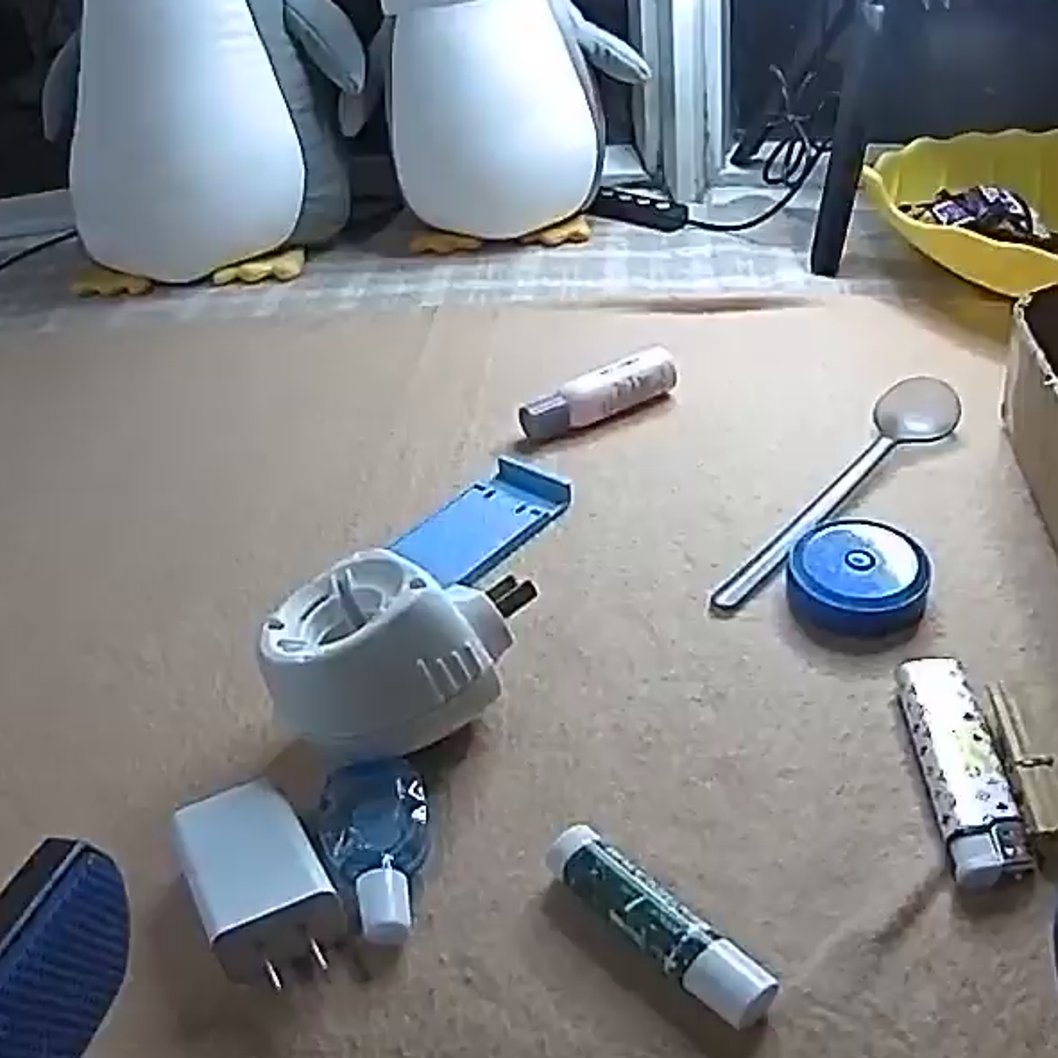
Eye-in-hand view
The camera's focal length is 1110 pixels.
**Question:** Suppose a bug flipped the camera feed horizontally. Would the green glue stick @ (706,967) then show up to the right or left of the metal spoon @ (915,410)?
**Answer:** right

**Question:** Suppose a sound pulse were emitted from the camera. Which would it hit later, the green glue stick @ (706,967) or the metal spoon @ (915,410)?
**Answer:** the metal spoon

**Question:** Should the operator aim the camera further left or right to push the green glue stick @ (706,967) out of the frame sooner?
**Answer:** left

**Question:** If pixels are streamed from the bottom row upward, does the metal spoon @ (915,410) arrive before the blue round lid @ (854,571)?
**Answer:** no

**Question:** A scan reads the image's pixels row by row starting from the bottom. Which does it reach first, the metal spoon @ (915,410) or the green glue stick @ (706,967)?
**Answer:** the green glue stick

